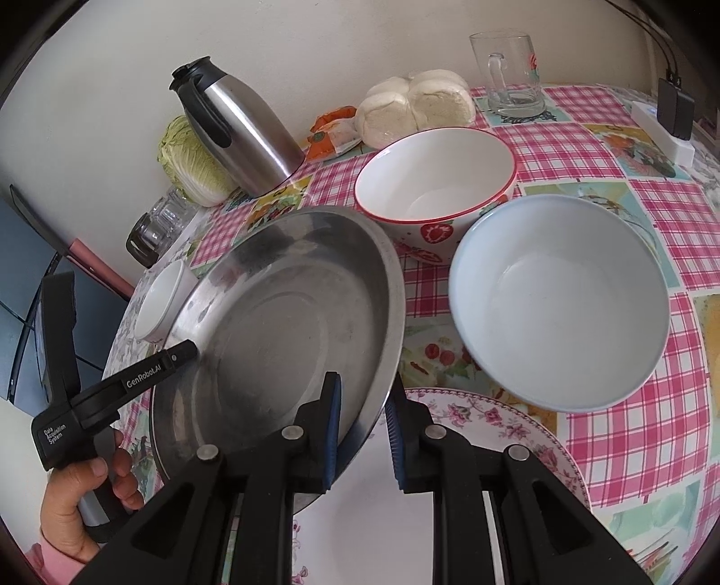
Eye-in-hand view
1. what depth is the strawberry bowl at (432, 180) at
Report lengths in centimetres.
21.7 cm.
2. Now find how far the spot at (213, 178) is from the strawberry bowl at (432, 180). Report lengths in centimetres.
43.1 cm.
3. What depth does the camera see the pale blue bowl at (558, 302) at? Report lengths in centimetres.
11.9 cm.
4. how far past the spot at (530, 336) is the big metal plate at (288, 324), depth-wise
Report lengths in centimetres.
7.0 cm.
5. The flowered plate at (518, 428) — depth? Report lengths in centimetres.
10.3 cm.
6. the depth at the spot at (203, 307)? Report lengths in centimetres.
23.4 cm.
7. How far from the spot at (203, 307) is the spot at (452, 182)? Report lengths in centimetres.
25.4 cm.
8. I want to know how far the spot at (452, 182) is from the camera. Report lengths in centimetres.
21.2 cm.
